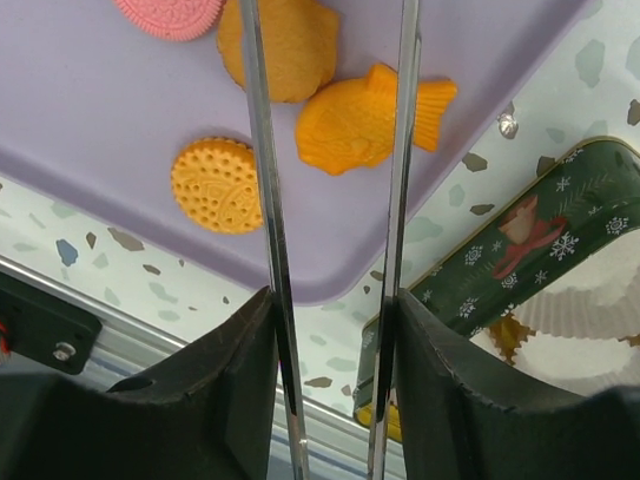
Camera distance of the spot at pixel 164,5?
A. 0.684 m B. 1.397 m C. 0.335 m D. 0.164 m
D
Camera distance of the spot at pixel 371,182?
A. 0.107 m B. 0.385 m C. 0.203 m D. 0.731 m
C
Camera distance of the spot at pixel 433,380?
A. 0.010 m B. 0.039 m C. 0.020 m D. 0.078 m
D
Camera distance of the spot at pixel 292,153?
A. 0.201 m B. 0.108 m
A
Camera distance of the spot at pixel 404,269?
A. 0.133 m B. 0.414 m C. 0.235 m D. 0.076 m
C
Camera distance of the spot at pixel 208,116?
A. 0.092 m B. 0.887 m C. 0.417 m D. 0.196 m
D
